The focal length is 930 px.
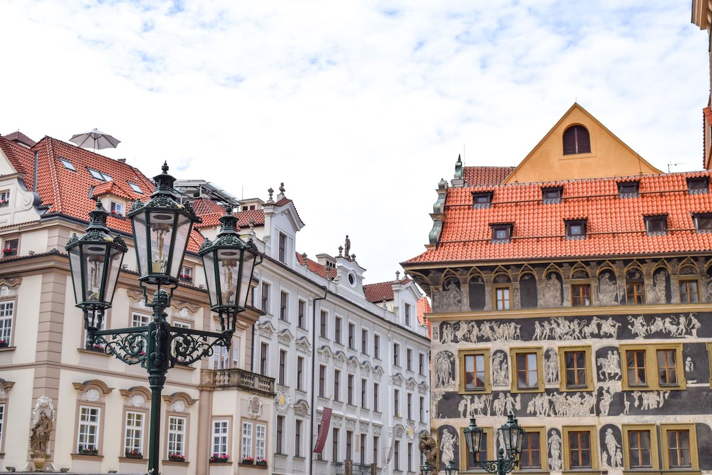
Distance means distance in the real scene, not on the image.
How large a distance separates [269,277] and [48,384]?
12.9m

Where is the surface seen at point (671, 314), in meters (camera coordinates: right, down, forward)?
(10.13, 2.47, 29.92)

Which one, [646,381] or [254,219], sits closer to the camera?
[646,381]

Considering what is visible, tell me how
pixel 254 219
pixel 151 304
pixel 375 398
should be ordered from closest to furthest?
pixel 151 304 < pixel 254 219 < pixel 375 398

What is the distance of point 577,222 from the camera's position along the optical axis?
3194 centimetres

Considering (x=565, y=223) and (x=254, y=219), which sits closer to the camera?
(x=565, y=223)

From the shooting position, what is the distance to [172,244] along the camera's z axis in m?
10.5

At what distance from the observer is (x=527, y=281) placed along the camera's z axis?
3123 centimetres

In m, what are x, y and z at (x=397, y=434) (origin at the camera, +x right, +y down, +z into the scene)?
(2.35, 11.09, 52.34)

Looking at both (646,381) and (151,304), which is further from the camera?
(646,381)

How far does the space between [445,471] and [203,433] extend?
370 inches

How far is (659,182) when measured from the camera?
33.0 metres

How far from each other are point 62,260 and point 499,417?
1497 cm

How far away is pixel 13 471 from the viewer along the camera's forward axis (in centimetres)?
2808

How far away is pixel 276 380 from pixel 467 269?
39.4 feet

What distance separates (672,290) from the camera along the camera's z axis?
3014cm

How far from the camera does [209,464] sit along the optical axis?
111 feet

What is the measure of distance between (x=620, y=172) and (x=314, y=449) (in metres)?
18.3

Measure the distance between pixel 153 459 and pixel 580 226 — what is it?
24.3 m

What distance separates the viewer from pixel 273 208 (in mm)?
40781

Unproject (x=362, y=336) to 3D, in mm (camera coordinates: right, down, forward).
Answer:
(332, 5259, 49562)

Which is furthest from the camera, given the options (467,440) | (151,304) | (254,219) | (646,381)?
(254,219)

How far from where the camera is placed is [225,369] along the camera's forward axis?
34.9m
